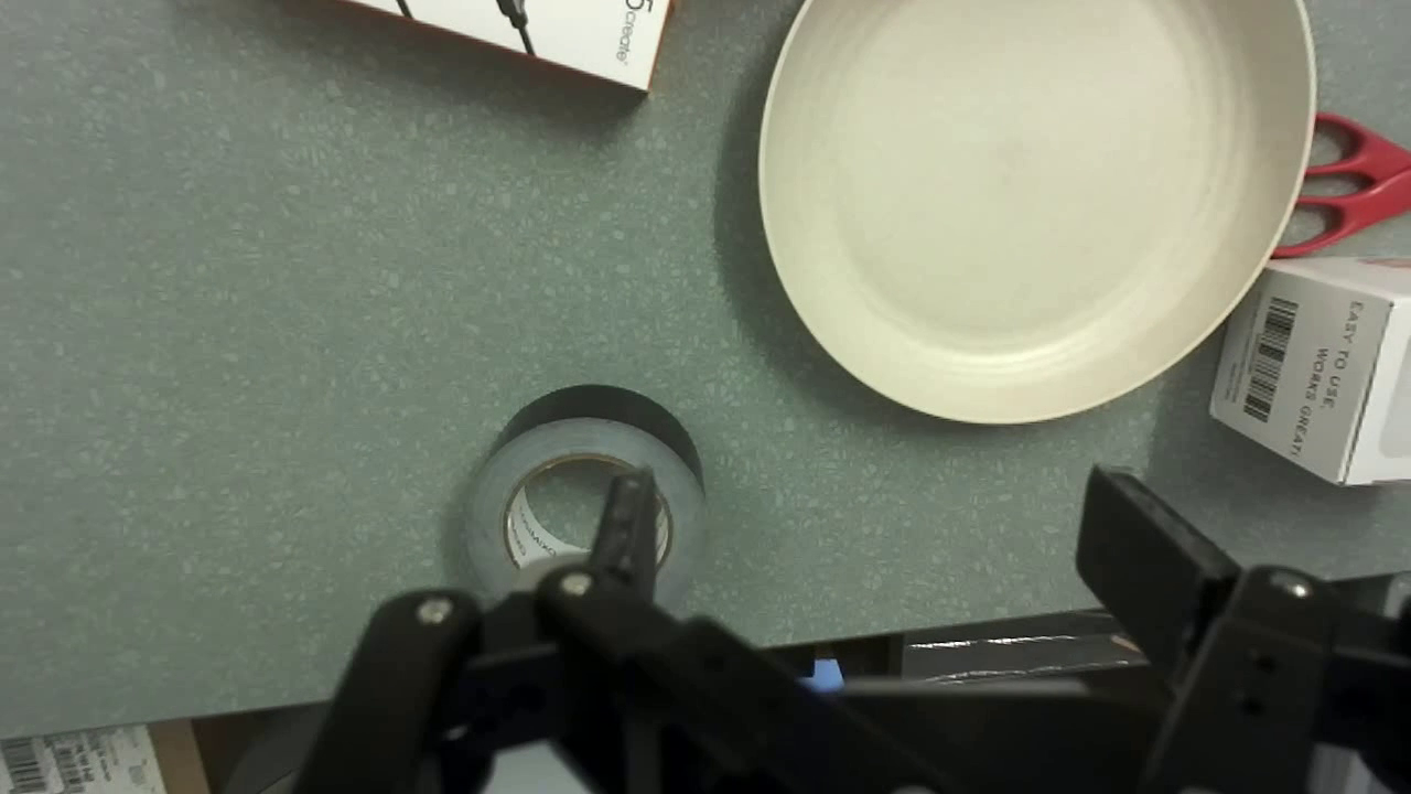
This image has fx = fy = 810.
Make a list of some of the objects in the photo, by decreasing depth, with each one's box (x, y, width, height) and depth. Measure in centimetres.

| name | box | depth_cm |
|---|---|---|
| beige round pan | [760, 0, 555, 423] | 39.6 |
| white small box | [1210, 257, 201, 228] | 37.5 |
| gray duct tape roll | [465, 386, 241, 218] | 36.7 |

